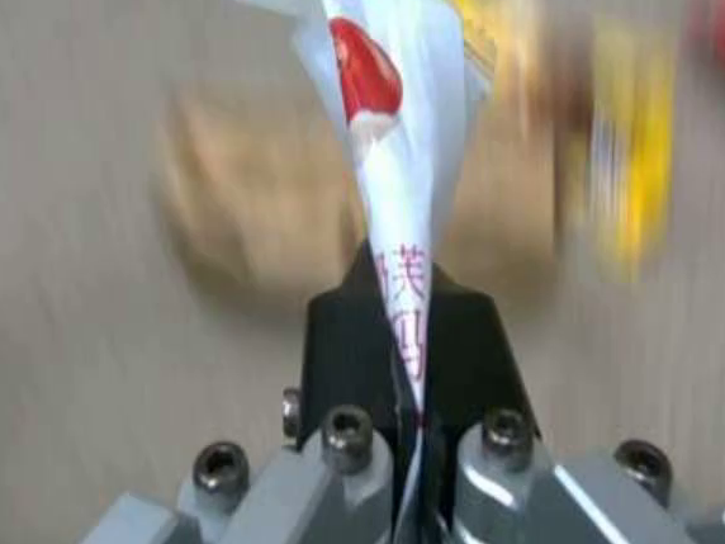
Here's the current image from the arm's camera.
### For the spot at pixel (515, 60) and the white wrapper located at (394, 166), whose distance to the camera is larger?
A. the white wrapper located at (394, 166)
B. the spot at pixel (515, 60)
B

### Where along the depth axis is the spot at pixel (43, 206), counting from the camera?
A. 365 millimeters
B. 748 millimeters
A

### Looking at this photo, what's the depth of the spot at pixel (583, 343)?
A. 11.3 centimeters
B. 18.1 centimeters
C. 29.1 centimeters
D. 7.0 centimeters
C

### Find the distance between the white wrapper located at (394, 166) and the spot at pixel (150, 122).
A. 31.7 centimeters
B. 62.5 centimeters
A

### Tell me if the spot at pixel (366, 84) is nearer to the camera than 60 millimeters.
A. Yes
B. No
B

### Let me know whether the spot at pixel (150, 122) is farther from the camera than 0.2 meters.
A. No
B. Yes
B

